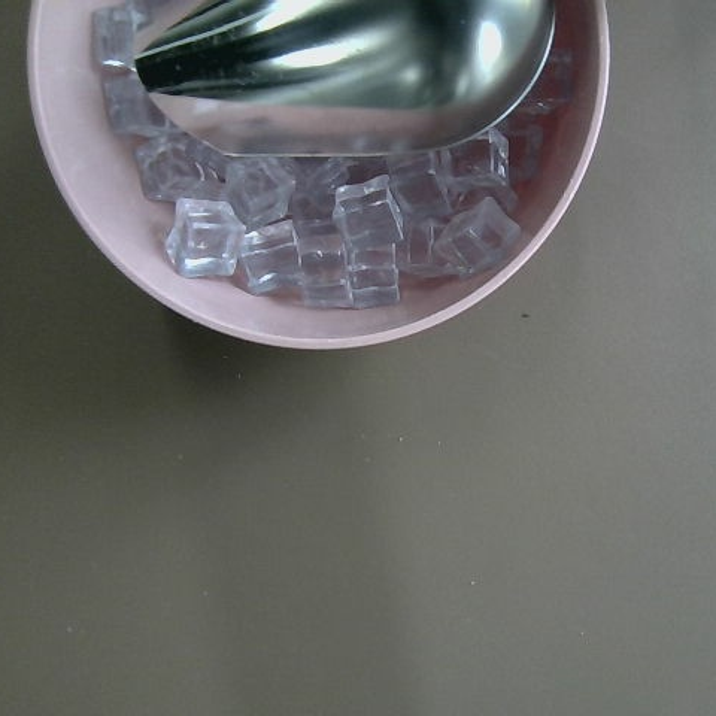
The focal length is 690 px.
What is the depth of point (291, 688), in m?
0.342
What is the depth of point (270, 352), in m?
0.336
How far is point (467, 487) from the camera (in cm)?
33.8
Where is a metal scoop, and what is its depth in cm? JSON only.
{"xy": [252, 75], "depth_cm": 23.8}
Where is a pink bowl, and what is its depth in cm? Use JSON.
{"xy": [93, 167], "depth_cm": 25.1}
